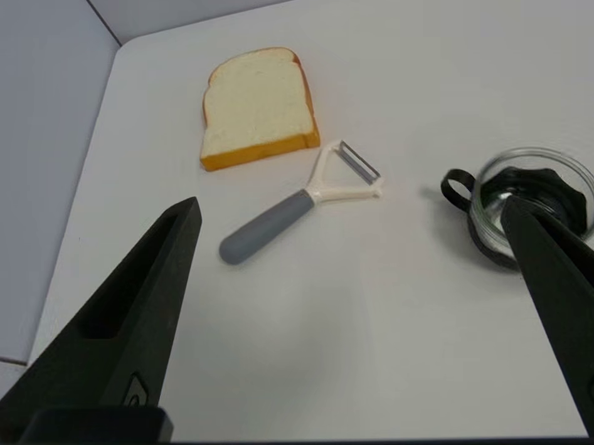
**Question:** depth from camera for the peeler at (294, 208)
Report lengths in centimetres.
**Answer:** 33.2 centimetres.

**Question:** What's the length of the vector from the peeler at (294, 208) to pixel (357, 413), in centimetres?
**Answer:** Around 16.0 centimetres.

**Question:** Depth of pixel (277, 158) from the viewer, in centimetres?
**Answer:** Approximately 38.3 centimetres.

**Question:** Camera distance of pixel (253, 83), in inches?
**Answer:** Somewhere near 16.2 inches.

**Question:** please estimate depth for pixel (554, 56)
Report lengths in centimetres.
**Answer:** 35.9 centimetres from the camera.

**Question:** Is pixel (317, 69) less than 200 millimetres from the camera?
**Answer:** No

